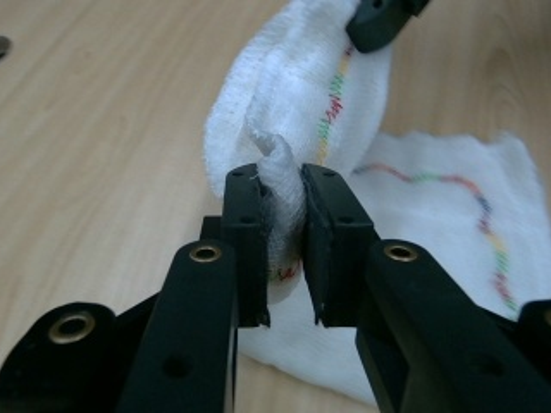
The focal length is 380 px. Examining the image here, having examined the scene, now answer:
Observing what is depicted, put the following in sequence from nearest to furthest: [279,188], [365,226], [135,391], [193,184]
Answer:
[135,391], [365,226], [279,188], [193,184]

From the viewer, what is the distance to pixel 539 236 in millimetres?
191

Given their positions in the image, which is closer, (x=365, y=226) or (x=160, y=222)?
(x=365, y=226)

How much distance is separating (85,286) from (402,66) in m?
0.244

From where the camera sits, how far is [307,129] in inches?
4.41

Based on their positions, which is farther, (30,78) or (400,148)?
(30,78)

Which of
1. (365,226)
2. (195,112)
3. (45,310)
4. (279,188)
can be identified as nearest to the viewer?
(365,226)

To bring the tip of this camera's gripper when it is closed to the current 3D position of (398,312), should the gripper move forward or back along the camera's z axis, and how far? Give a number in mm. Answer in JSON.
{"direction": "back", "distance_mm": 50}

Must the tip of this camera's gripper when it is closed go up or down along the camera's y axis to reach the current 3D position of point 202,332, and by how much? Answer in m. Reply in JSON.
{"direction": "down", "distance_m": 0.017}

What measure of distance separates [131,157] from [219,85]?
0.266ft

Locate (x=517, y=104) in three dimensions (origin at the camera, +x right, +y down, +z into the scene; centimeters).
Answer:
(15.0, -6.4, 23.9)

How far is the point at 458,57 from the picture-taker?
0.265 meters

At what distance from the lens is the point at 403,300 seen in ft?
0.203

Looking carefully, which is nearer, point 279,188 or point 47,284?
point 279,188

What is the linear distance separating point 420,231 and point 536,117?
112mm

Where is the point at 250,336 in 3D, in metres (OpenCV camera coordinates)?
(-0.012, 0.059, 0.169)

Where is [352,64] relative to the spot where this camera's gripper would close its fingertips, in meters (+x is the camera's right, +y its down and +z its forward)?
(0.023, -0.052, 0.021)

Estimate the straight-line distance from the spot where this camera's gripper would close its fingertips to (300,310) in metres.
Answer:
0.078

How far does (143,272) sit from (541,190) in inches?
8.42

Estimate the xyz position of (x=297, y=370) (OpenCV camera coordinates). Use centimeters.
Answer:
(0.9, 7.1, 16.2)

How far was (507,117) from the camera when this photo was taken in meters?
0.234

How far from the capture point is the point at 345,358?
16.4cm

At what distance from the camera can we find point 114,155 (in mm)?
233

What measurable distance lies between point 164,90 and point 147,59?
41 millimetres

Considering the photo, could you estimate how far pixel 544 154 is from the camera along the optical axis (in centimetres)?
21.8

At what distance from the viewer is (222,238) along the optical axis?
0.078 metres

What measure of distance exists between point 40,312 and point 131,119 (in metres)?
0.133
